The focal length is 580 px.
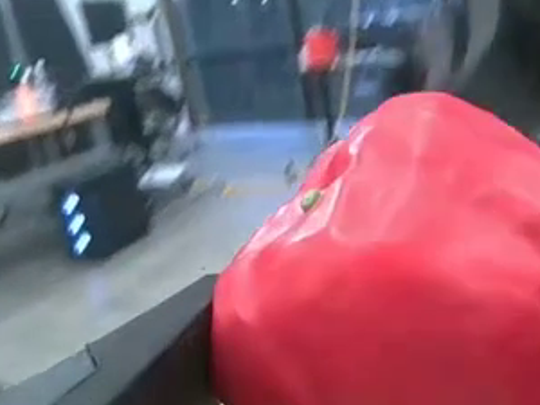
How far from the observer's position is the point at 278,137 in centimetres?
543.2

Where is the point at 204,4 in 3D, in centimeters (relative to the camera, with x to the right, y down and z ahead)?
(-56.4, -176.5, 530.8)

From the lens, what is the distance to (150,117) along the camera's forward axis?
4654 millimetres

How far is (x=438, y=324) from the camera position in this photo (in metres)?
0.071

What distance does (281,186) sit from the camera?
4.258 meters

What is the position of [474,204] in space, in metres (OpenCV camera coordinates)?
(0.027, 0.000, 0.074)

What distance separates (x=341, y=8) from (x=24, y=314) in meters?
3.229

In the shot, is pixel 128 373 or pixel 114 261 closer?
pixel 128 373

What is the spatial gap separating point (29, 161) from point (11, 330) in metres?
1.099

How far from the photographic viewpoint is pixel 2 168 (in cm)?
347.8

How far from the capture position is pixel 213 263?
126.33 inches

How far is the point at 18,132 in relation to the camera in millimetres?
3344

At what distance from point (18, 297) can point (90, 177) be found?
2.463 ft

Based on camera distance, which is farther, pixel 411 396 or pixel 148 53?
pixel 148 53

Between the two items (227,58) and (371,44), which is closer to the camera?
(371,44)

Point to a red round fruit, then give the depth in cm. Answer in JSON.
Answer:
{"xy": [423, 324], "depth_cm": 7.1}

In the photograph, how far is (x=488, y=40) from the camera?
0.583 ft
